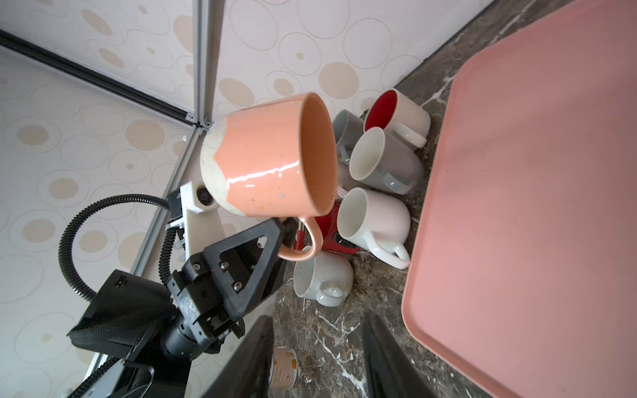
[INFO] est. distance the pink tray at <521, 300> to the grey mug at <386, 166> (cm): 19.1
[INFO] depth to the grey mug at <386, 166> (cm): 30.9
[INFO] the white mug at <375, 221> depth value (cm): 32.1
[INFO] distance the orange mug at <268, 150> to the white mug at <375, 221> (cm): 21.9
[INFO] the grey mug at <386, 166> actual length (cm): 11.4
[INFO] depth to the orange mug at <268, 150> (cm): 14.5
